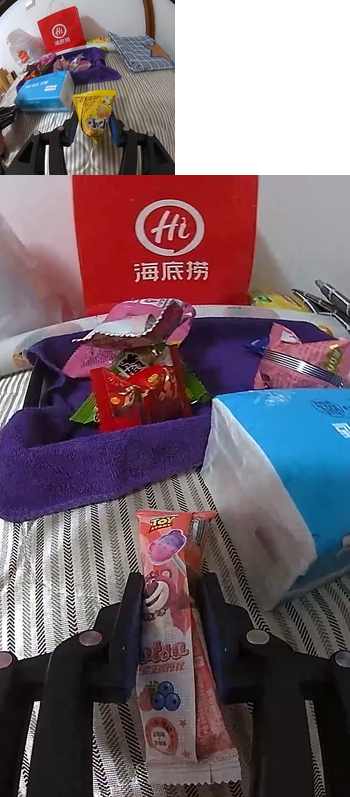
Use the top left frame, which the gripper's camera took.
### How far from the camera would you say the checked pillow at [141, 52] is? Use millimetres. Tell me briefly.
About 265 mm from the camera.

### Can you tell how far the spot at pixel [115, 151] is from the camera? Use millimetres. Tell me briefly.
About 96 mm from the camera.

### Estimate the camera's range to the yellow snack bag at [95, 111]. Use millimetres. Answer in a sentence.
It's about 88 mm away.

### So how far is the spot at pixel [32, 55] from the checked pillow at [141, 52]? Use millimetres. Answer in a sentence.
My estimate is 575 mm.

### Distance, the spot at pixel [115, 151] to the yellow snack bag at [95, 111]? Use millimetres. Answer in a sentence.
That's roughly 81 mm.

